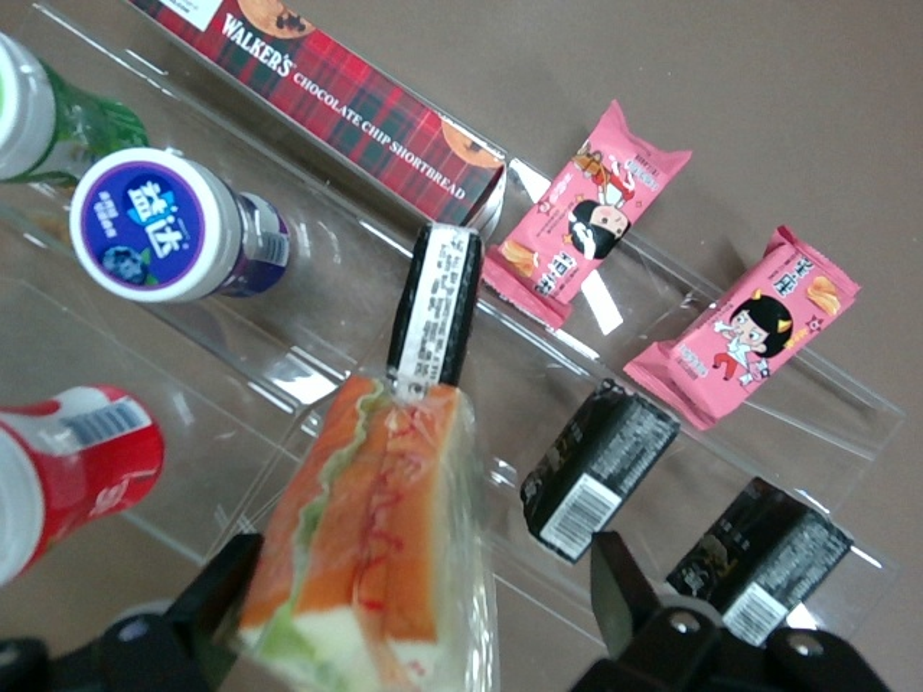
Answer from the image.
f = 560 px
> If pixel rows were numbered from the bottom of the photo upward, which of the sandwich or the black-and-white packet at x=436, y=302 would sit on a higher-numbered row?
the black-and-white packet
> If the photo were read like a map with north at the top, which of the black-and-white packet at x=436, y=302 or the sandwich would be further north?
the black-and-white packet
